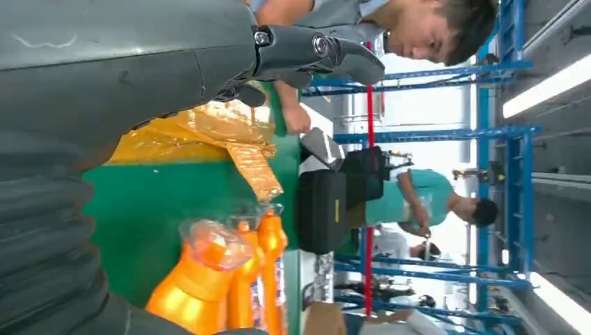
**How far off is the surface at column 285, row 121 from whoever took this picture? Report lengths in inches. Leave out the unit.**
26.2

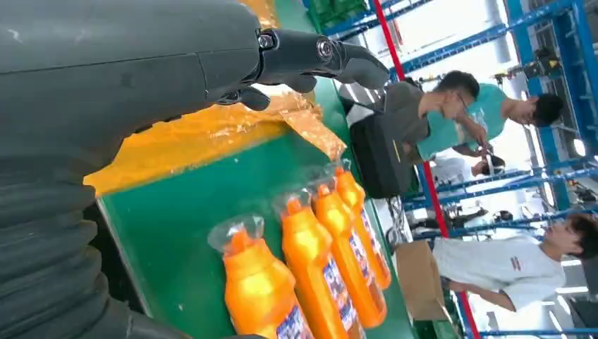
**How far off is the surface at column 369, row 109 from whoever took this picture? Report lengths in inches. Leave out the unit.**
29.2

